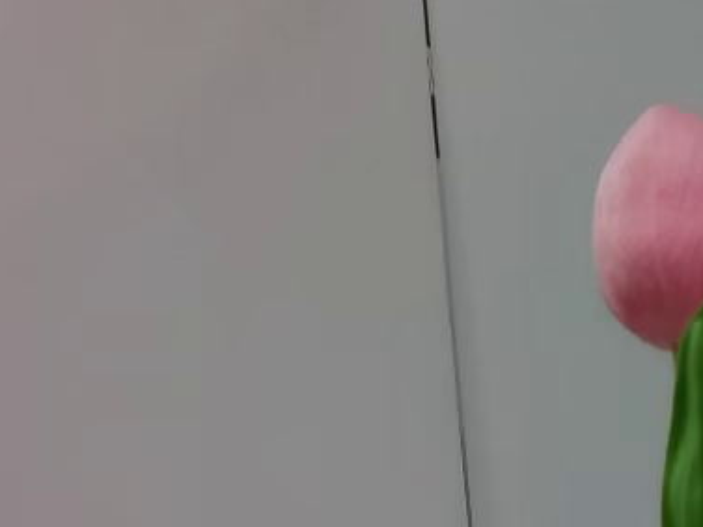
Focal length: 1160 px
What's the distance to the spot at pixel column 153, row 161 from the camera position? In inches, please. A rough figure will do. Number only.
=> 32
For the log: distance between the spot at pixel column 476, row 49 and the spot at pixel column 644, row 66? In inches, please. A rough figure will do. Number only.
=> 5
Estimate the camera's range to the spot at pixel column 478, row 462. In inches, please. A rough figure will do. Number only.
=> 33
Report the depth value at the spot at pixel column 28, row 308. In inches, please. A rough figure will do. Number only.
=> 29
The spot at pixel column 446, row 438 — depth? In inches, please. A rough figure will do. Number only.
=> 34
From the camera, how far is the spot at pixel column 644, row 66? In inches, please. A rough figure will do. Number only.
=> 33
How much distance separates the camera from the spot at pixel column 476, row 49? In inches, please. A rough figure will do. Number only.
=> 35
